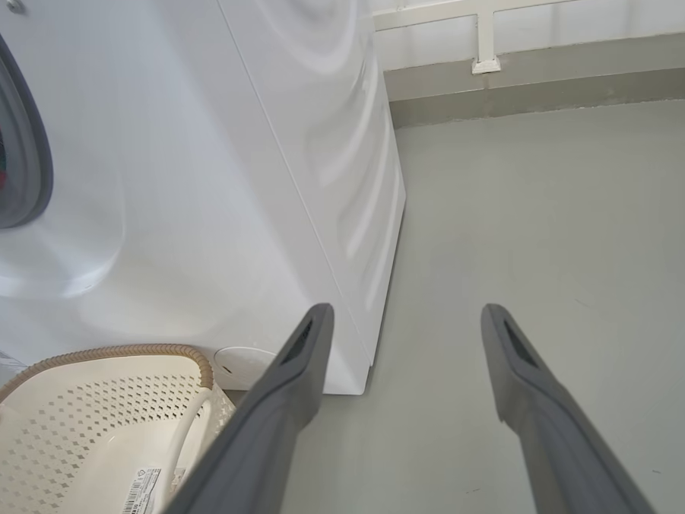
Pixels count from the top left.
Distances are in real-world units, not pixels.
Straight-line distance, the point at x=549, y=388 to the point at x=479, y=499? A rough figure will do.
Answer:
Approximately 35 cm
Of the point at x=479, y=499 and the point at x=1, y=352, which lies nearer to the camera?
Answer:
The point at x=479, y=499
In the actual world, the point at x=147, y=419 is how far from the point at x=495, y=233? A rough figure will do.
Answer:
Approximately 55 cm
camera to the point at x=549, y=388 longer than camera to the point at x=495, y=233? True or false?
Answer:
False
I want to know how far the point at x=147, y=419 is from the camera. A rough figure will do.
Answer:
Approximately 51 cm
